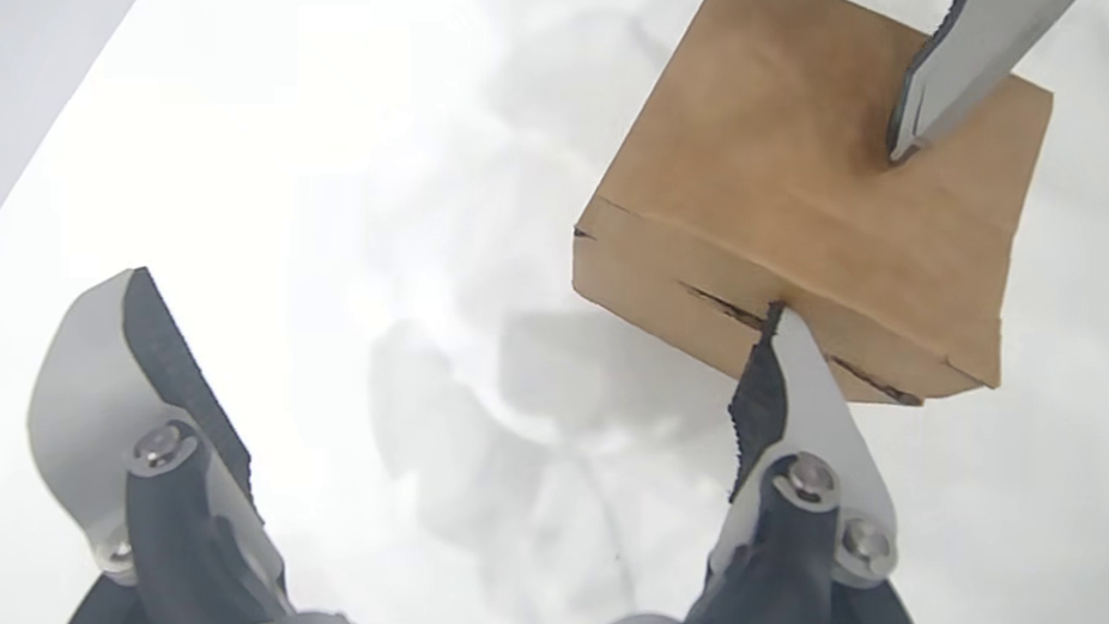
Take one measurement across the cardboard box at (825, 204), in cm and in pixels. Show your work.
Actual size ≈ 8.2 cm
Opposite edges: (636, 122), (1005, 282)
Apparent size = √((1005 - 636)² + (282 - 122)²) = 402 px
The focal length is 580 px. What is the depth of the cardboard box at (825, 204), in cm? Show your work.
Distance = focal length · actual size / apparent size = 580 · 8.2 / 402 = 11.8 cm
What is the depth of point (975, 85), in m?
0.10
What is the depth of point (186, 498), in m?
0.07
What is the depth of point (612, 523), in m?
0.20
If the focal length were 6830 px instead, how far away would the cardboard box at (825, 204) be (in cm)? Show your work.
Distance = focal length · actual size / apparent size = 6830 · 8.2 / 402 = 139.3 cm
